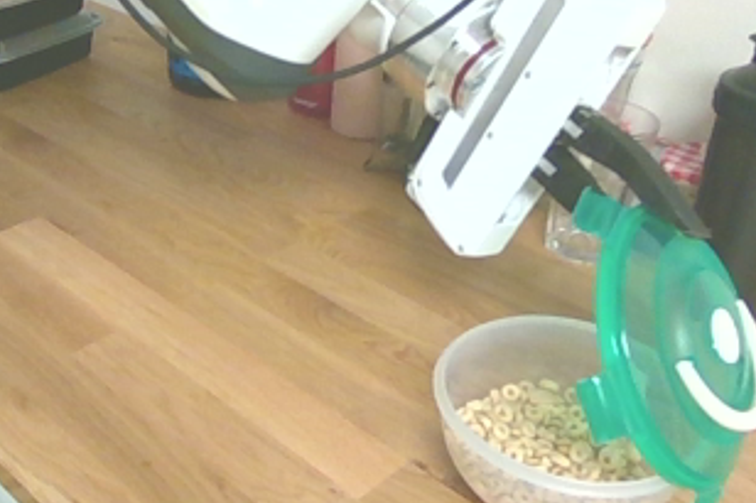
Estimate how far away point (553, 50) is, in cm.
56.2
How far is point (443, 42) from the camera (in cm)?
59.7
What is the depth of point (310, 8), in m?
0.583
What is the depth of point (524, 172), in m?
0.587
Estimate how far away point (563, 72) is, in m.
0.558
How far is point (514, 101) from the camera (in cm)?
58.6
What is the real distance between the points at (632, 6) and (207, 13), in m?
0.237
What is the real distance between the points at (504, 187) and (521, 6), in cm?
11.0
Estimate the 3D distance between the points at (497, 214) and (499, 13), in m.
0.124
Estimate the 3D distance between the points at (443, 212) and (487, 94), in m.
0.083
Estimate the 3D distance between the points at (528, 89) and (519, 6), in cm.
5.0
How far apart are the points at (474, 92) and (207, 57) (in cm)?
17.1
